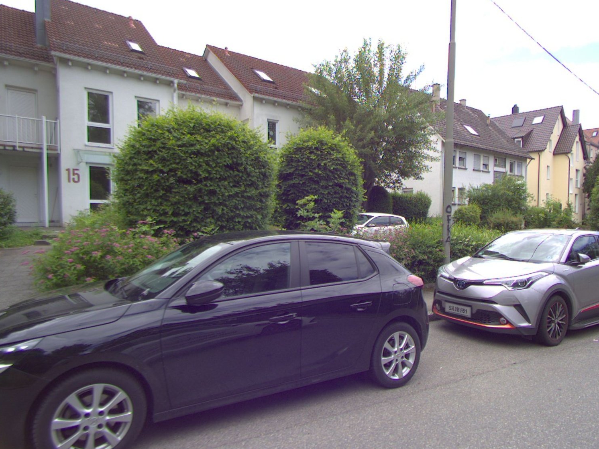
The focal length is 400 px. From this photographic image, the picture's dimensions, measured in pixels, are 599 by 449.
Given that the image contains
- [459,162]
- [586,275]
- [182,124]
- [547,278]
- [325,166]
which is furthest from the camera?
[459,162]

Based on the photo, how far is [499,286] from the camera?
16.5 feet

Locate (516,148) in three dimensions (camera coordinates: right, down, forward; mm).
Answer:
(20471, -6897, 36033)

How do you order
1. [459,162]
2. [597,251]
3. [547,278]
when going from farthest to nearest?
[459,162], [597,251], [547,278]

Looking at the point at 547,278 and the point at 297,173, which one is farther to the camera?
the point at 297,173

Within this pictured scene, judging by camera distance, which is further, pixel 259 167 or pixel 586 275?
pixel 259 167

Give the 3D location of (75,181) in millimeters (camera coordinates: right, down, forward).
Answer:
(-8416, -1569, 15524)

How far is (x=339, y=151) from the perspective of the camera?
31.6 feet

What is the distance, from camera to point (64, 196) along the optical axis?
15.3 metres

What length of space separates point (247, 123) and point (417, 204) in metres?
17.8

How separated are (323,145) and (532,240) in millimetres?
4872

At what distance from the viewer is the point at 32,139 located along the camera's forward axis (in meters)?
14.7

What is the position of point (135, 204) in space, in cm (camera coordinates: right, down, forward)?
(-283, -33, 706)

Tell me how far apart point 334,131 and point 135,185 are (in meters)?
4.94

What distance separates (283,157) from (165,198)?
11.7 ft

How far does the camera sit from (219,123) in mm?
7278

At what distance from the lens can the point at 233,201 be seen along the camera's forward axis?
7406 mm

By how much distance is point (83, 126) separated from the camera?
51.7 ft

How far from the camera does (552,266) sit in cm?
526

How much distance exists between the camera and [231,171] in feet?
24.0

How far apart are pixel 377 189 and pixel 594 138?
165ft

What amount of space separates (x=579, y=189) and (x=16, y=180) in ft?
180

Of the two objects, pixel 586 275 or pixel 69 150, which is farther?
pixel 69 150
